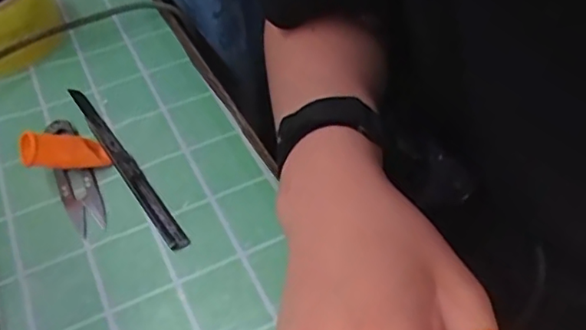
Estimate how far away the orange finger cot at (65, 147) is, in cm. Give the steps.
Edge pixels: (19, 152), (111, 159)
Real size parallel to the image plane ≈ 5.8 cm
Apparent size = √((111 - 19)² + (159 - 152)²) = 92 px
Focal length ≈ 610 px
Distance = focal length · real size / apparent size = 610 · 5.8 / 92 = 38.5 cm
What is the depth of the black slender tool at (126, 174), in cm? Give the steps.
Edge pixels: (73, 89), (182, 248)
Real size parallel to the image plane ≈ 12.3 cm
Apparent size = √((182 - 73)² + (248 - 89)²) = 193 px
Distance = focal length · real size / apparent size = 610 · 12.3 / 193 = 38.9 cm
